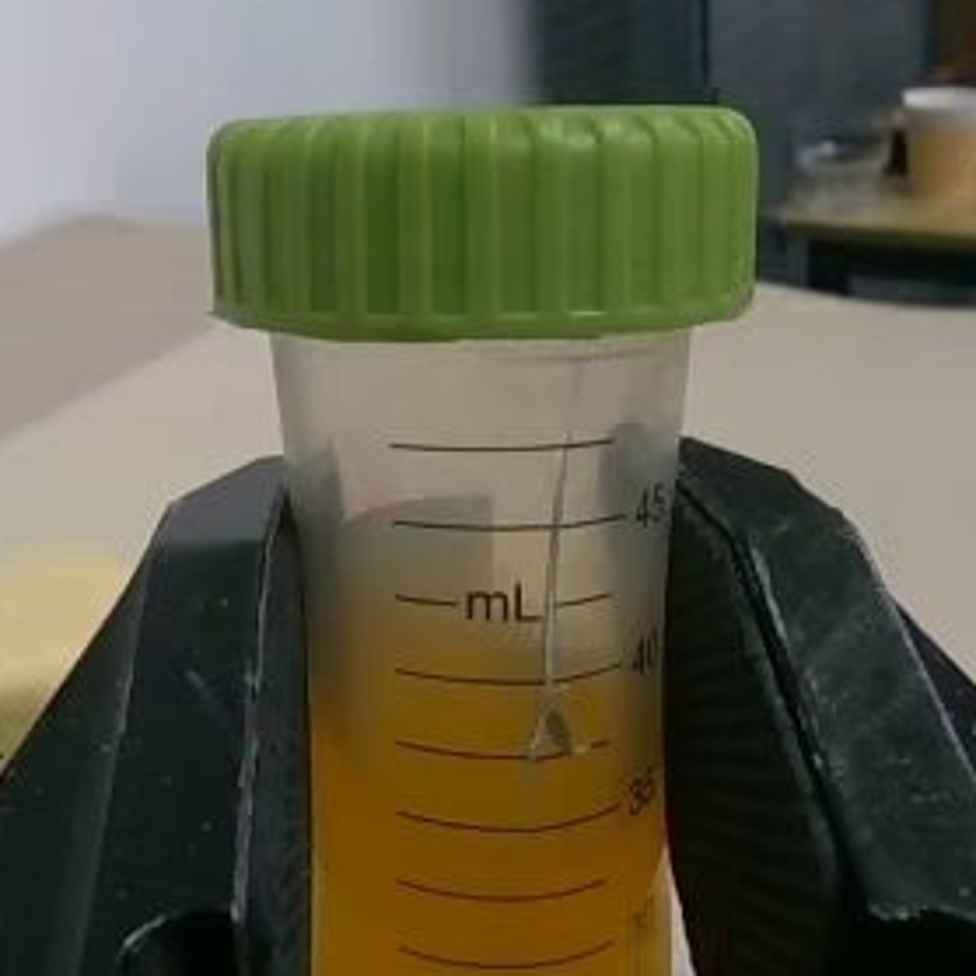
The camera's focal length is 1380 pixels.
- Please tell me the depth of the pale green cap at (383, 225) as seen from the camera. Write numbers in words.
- Seventy-one millimetres
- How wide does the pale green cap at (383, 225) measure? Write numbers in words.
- Eleven millimetres
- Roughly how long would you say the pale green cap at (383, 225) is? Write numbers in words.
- Thirty-one millimetres
